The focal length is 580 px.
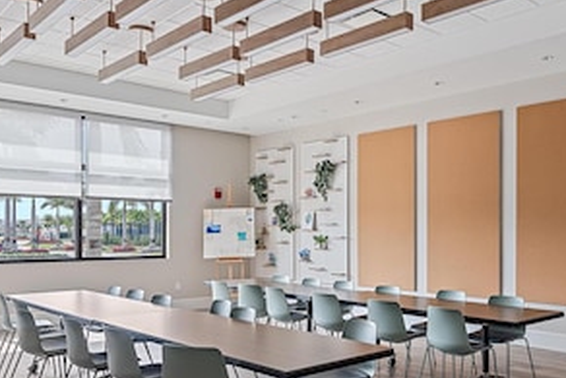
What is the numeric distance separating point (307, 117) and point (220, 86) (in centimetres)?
286

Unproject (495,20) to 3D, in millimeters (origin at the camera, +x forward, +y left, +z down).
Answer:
(5765, -2194, -1741)

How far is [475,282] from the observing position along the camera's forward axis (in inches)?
276

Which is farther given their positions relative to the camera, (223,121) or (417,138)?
(223,121)

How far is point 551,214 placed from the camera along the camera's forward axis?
246 inches

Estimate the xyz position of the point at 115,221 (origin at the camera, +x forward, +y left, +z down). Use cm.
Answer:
(1011, 259, 57)

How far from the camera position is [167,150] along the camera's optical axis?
10491 mm

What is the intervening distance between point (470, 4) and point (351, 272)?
17.5 feet

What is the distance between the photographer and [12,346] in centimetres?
771

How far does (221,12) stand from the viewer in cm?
496

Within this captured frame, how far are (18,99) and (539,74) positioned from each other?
7.06 meters

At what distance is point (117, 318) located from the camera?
16.5ft

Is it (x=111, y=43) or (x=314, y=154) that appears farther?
(x=314, y=154)

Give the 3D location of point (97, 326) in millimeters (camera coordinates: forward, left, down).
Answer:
(4832, 1388, 1090)

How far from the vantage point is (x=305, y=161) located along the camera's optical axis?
9.95 metres

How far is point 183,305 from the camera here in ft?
33.9

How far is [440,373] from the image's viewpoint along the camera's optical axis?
5500 mm

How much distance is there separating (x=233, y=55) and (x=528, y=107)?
3.45 meters

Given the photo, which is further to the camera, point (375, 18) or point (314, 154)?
point (314, 154)

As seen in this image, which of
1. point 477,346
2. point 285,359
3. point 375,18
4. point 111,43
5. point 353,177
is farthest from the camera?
point 353,177

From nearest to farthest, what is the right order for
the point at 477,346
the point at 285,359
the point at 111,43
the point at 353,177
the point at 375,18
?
the point at 285,359 → the point at 477,346 → the point at 375,18 → the point at 111,43 → the point at 353,177

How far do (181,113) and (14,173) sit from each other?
7.94 ft

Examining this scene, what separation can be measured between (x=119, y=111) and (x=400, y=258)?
15.9 feet
